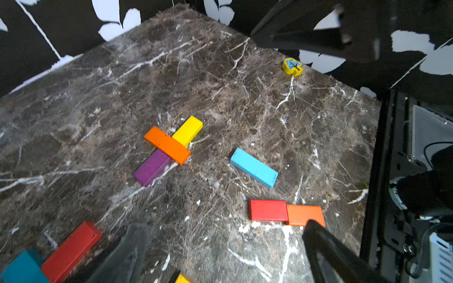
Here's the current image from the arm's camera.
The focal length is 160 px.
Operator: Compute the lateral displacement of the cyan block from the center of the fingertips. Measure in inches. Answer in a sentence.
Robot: Seen from the wrist camera, the cyan block is offset from the fingertips by 2.3 inches to the right.
